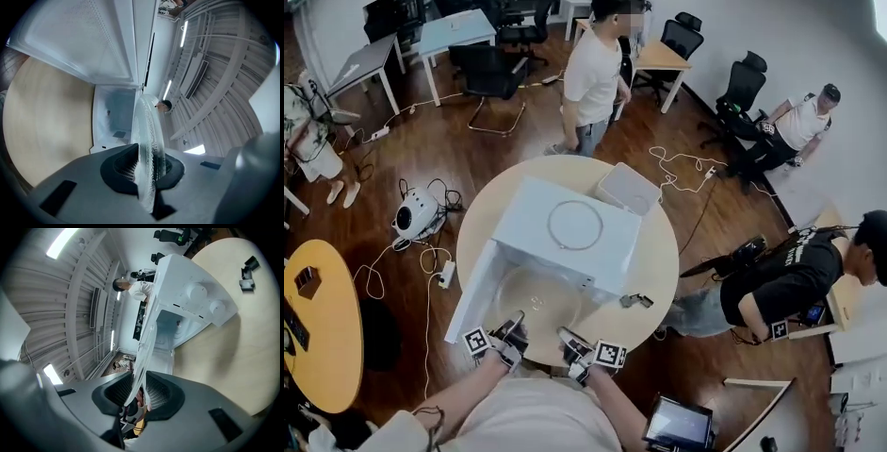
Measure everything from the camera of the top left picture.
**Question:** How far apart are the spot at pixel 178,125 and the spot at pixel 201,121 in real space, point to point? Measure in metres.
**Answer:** About 1.351 metres

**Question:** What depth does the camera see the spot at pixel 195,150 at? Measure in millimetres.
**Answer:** About 1145 millimetres

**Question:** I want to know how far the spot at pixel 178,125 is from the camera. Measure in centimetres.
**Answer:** About 297.1 centimetres

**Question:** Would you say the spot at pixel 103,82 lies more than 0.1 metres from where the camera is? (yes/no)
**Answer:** Yes

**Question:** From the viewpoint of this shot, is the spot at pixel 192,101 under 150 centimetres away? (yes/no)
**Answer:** No

